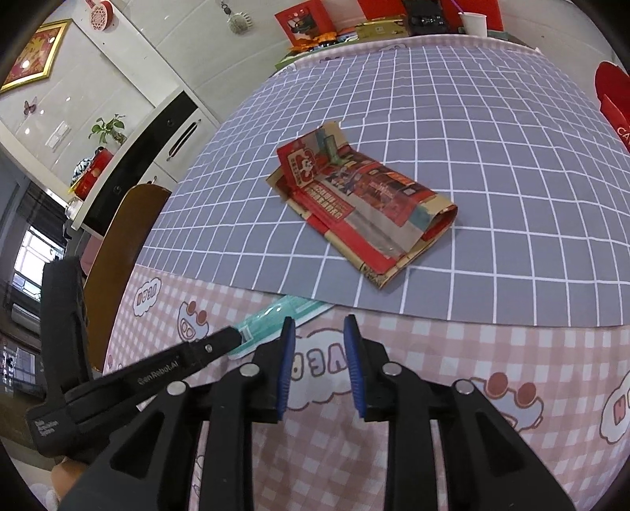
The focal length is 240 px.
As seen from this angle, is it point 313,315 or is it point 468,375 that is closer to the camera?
point 468,375

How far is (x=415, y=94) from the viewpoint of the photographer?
263mm

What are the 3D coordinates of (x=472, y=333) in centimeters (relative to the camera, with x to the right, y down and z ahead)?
(10.1, 4.6, 13.1)

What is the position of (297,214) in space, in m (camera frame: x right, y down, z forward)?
(-0.021, -0.050, 0.242)

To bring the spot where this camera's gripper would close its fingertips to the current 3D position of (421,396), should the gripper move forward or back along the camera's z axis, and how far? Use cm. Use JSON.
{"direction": "back", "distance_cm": 6.9}

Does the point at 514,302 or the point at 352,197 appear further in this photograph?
the point at 352,197

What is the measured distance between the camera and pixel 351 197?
0.678 feet

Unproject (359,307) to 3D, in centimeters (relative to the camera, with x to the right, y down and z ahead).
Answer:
(3.0, 3.2, 17.2)

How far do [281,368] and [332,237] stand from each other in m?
0.13

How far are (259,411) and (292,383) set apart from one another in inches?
4.55

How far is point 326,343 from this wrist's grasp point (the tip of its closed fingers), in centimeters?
4.8

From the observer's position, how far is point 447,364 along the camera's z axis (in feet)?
0.42

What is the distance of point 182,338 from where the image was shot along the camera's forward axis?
23.8 cm

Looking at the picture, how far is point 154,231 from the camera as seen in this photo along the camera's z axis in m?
0.39

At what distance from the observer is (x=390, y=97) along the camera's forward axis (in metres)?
0.28

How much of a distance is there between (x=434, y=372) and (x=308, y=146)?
0.739ft

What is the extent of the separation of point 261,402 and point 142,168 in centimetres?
125.2

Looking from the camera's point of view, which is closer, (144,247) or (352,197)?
(352,197)

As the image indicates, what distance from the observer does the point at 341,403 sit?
147 millimetres

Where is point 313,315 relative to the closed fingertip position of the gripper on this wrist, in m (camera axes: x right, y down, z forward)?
(-0.005, 0.004, 0.055)

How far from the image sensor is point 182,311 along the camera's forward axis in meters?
0.26

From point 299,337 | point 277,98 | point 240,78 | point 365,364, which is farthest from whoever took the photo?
point 240,78

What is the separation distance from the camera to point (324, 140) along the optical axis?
0.23m

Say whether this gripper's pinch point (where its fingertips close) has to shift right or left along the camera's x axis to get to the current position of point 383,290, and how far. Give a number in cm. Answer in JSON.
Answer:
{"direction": "right", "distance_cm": 4.6}

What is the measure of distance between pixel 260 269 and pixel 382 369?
6.85 inches

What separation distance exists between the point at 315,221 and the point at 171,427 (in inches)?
7.61

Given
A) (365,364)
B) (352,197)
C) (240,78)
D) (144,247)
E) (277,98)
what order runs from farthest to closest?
(240,78) → (277,98) → (144,247) → (352,197) → (365,364)
